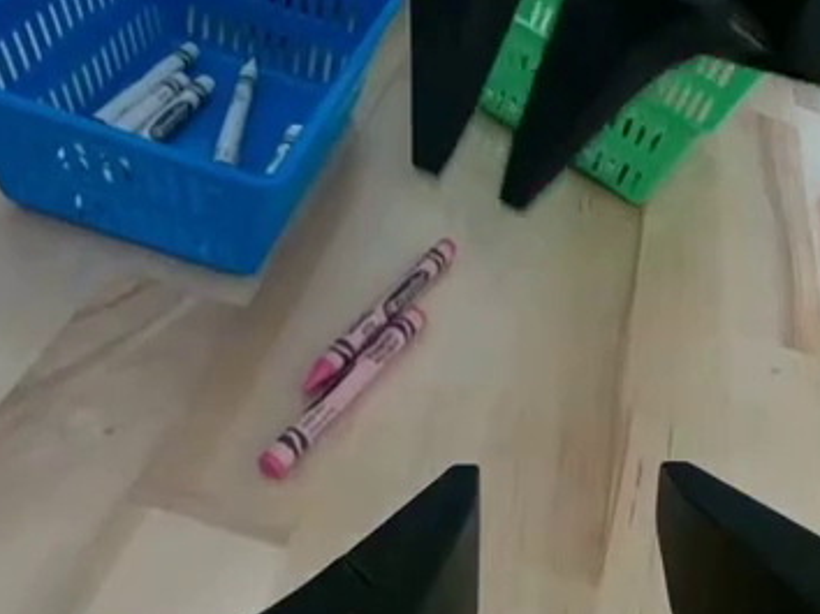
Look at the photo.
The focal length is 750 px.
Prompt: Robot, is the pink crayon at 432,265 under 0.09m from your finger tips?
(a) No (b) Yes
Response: a

